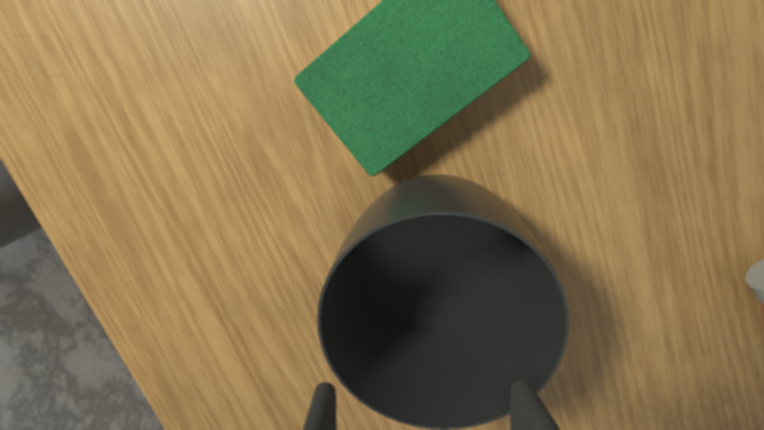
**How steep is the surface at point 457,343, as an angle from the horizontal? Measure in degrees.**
83 deg

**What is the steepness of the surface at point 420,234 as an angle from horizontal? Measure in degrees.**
0 deg

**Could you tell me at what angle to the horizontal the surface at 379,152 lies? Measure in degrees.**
0 deg

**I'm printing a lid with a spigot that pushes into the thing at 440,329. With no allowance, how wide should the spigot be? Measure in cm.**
12.1 centimeters

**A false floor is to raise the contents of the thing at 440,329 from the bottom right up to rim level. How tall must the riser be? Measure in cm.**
8.9 centimeters

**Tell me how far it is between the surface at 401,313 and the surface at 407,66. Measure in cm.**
16.8 centimeters

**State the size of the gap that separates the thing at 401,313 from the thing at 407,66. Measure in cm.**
1.2 centimeters

